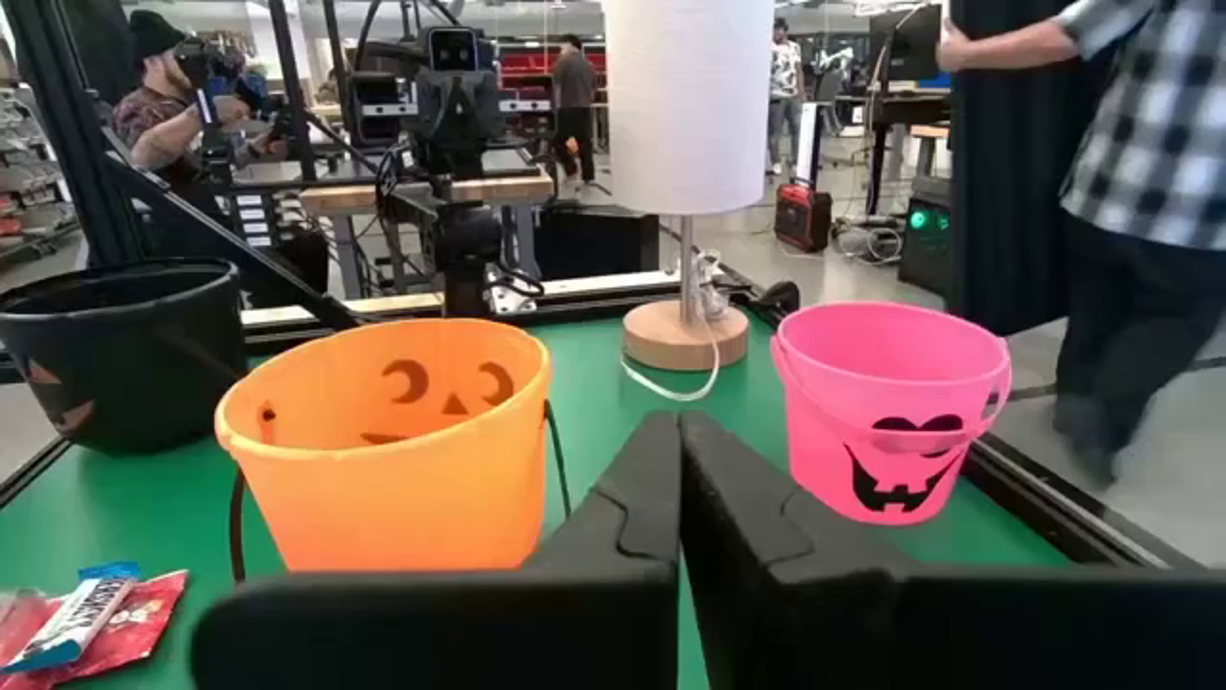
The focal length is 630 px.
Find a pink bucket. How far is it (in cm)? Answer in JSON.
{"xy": [889, 407], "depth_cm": 37.5}
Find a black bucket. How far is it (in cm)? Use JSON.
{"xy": [117, 345], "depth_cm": 47.8}
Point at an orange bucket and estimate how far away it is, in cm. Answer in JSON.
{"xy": [384, 460], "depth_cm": 27.9}
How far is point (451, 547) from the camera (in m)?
0.320
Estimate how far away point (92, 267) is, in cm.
59.4
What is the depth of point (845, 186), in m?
4.774
